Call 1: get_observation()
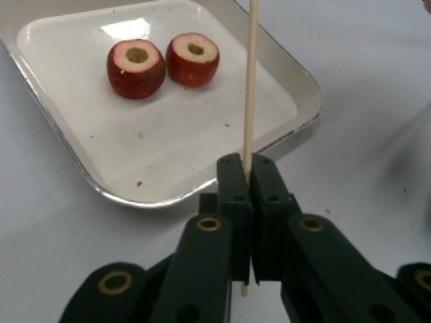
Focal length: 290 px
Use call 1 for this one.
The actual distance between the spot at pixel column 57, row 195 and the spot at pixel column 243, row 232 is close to 89 mm.
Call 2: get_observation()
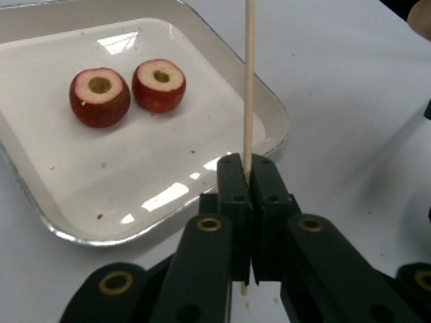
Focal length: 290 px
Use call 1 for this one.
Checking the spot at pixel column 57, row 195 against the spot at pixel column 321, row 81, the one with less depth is the spot at pixel column 57, row 195.
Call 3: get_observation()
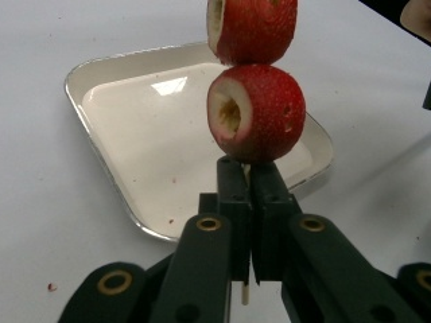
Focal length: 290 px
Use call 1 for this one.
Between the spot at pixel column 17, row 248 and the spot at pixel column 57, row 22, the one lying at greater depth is the spot at pixel column 57, row 22.
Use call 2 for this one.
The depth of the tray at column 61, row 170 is 140 mm.
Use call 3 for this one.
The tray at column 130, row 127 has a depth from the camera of 197 mm.
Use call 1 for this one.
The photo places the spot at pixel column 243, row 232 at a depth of 77 mm.
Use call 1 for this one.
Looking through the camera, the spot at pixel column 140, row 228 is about 128 mm away.
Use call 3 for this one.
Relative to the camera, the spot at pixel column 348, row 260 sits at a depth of 58 mm.
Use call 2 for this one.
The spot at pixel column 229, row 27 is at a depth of 254 mm.
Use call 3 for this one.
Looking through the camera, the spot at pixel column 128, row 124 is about 198 mm away.
